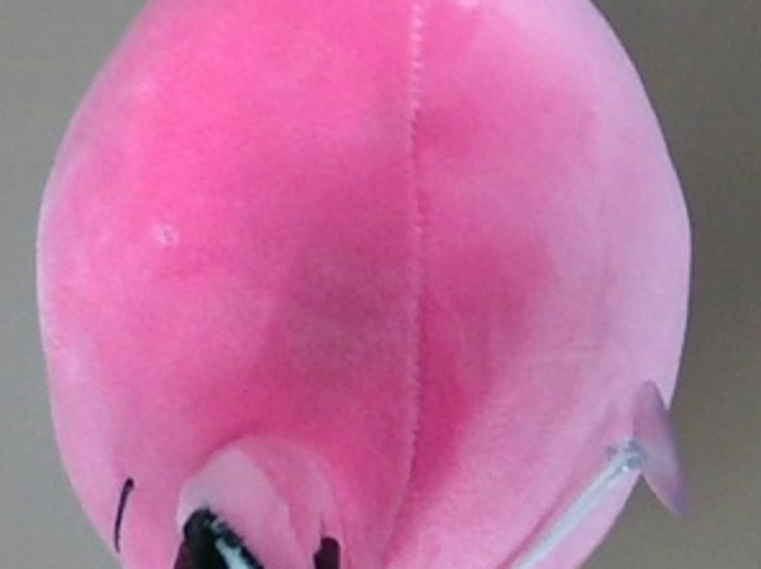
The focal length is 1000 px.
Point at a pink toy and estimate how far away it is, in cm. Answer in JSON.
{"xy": [365, 224], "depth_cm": 15.9}
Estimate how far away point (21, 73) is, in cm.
61.4
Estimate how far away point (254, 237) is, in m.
0.160
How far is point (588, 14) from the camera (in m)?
0.184
